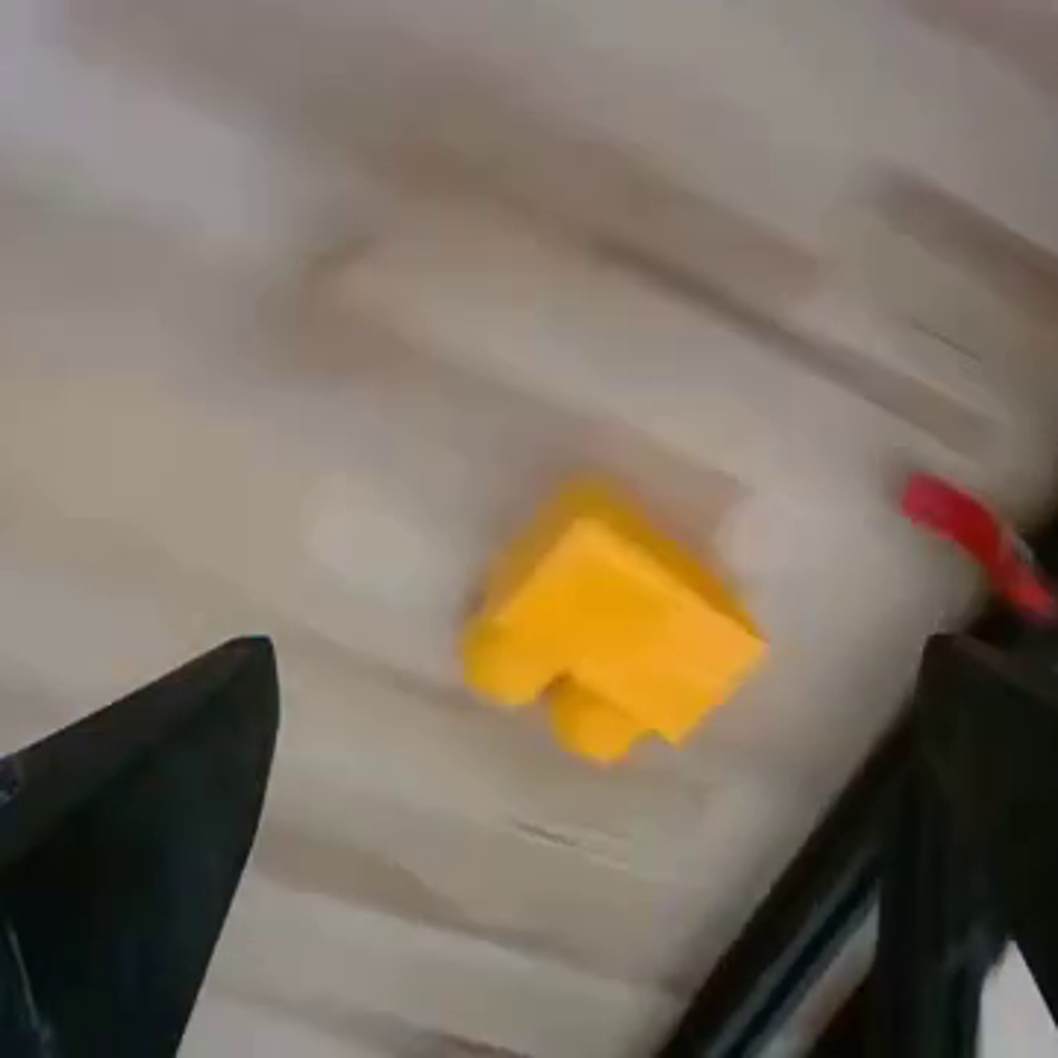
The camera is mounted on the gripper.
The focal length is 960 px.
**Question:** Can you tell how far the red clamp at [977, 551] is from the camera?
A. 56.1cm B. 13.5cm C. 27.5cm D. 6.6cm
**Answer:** C

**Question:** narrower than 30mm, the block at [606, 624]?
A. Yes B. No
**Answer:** B

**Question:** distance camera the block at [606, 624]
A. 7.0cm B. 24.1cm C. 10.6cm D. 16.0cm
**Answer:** B

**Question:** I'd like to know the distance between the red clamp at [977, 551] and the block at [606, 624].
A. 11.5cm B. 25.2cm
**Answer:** A

